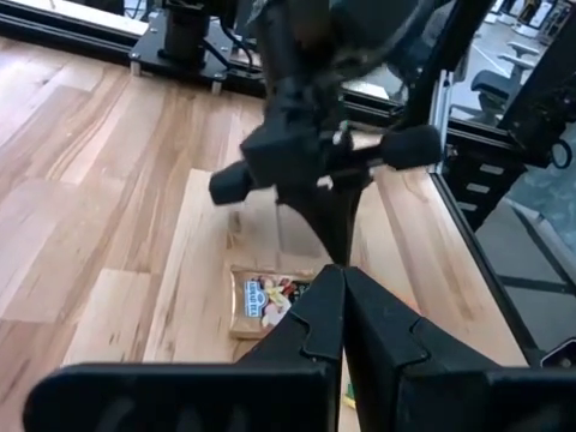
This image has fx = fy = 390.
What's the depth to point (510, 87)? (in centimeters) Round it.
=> about 273 centimeters
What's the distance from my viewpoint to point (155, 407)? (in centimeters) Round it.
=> about 4 centimeters
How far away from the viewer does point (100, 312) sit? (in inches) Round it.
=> about 11 inches
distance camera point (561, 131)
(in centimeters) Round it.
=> about 63 centimeters
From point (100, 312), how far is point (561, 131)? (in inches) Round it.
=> about 29 inches
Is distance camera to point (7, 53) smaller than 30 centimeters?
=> no
